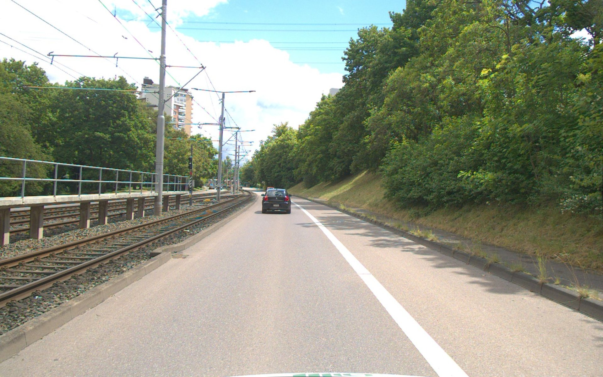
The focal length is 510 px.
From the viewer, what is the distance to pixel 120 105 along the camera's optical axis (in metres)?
79.2

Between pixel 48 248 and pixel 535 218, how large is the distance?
1193 cm

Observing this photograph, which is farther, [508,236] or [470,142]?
[470,142]

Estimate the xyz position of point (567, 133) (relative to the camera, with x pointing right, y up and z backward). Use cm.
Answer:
(619, 118, -1204)

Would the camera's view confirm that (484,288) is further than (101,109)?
No

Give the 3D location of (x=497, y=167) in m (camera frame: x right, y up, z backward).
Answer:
(5.77, 0.51, -15.35)

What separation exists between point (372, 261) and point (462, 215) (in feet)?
25.8

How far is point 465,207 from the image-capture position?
18.1 m

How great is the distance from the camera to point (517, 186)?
14.8m

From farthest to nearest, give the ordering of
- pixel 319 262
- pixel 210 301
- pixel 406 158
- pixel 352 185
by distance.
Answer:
1. pixel 352 185
2. pixel 406 158
3. pixel 319 262
4. pixel 210 301

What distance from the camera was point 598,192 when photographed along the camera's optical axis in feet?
35.8

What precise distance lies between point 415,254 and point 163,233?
28.7 feet

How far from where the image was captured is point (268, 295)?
734 cm

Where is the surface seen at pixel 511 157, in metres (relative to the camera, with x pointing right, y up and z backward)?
(5.73, 0.75, -14.16)

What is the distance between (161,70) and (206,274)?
18.5 meters

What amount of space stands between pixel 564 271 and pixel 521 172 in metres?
6.61

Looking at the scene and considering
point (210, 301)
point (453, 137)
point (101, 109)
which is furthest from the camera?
point (101, 109)

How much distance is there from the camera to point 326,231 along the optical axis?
59.5ft

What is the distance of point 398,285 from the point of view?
26.9 ft

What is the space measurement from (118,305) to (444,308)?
4.23 metres

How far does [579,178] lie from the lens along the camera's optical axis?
32.4 ft

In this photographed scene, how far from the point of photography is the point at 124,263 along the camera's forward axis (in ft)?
33.8

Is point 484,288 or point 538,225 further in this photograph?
point 538,225
